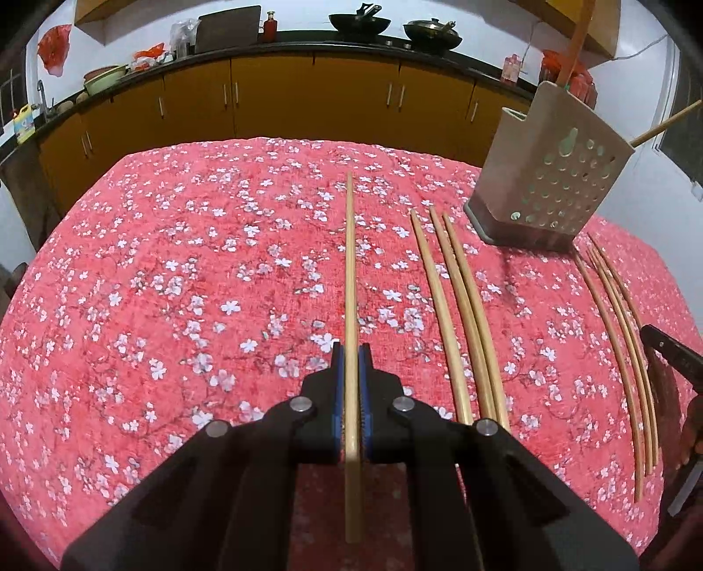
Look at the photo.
Prompt: Which one's nearer, the surface at (x=150, y=275) or the surface at (x=503, y=88)?
Response: the surface at (x=150, y=275)

Prompt: quick q: the surface at (x=206, y=388) under 210 mm from the cam? Reply YES or NO.
Response: YES

Prompt: Can you tell me whether the surface at (x=267, y=371) or the surface at (x=395, y=112) is closer to the camera?
Response: the surface at (x=267, y=371)

